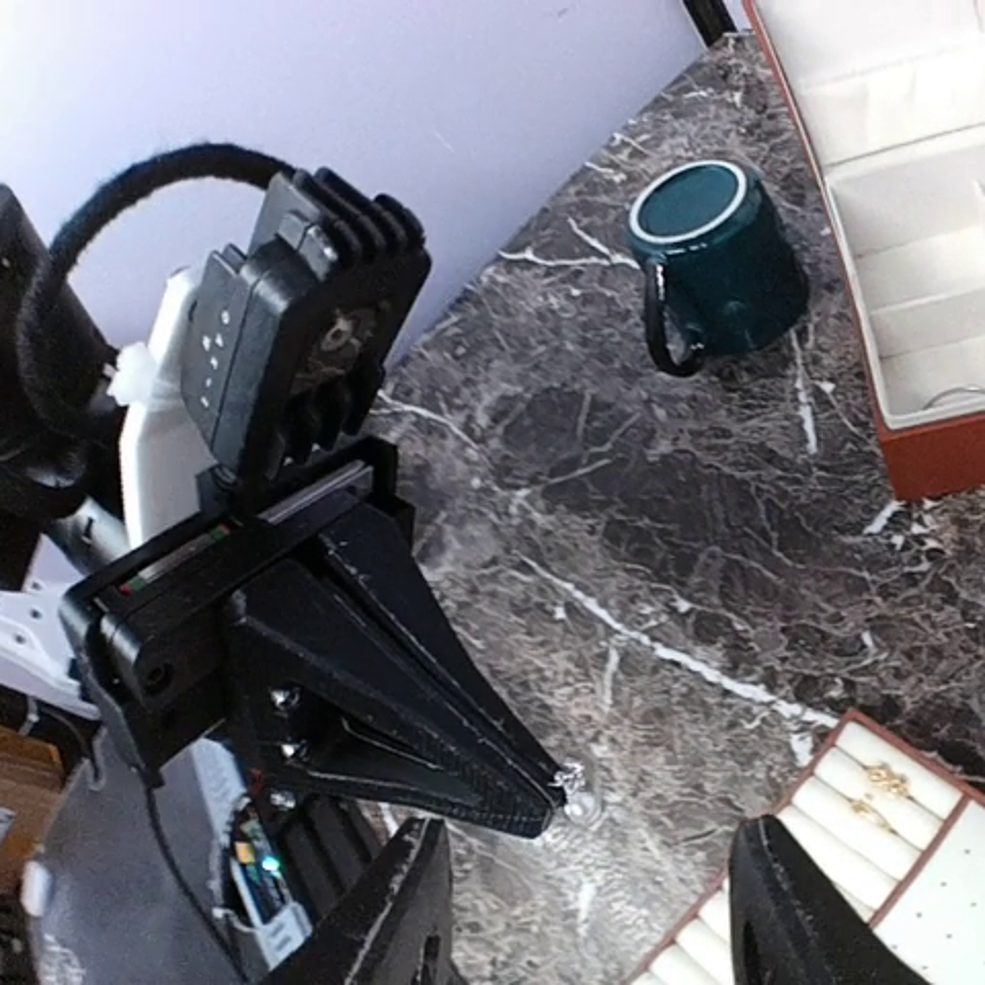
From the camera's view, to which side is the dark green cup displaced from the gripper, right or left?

Right

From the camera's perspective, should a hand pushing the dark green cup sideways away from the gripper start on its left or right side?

Left

